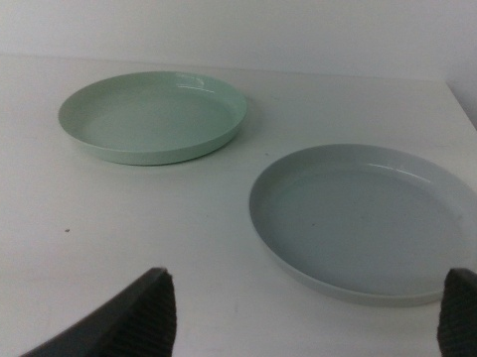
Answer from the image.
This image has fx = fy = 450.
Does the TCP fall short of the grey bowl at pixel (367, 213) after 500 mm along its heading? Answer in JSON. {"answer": false}
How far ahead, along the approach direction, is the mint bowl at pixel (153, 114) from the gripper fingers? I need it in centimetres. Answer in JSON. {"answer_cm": 40.0}
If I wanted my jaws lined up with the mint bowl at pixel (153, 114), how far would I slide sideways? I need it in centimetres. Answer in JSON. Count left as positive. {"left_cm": 15.9}
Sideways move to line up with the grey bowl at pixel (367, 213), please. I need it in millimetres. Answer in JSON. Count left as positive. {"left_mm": -60}
